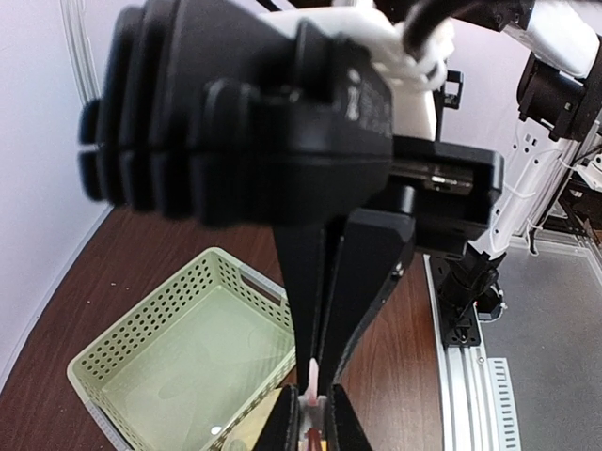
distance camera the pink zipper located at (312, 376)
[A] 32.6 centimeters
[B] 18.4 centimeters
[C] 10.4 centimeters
C
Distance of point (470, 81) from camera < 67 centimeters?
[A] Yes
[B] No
A
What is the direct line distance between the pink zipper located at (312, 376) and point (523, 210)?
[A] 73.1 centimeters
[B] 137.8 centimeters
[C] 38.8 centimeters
C
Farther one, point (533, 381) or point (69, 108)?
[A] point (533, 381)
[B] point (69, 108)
B
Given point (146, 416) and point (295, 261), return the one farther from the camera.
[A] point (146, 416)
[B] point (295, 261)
A
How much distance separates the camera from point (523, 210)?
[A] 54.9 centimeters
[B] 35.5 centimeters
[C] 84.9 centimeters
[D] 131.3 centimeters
B
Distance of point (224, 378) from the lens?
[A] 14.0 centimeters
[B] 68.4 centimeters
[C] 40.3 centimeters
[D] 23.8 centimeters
C
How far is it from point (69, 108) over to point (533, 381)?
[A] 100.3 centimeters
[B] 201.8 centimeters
A
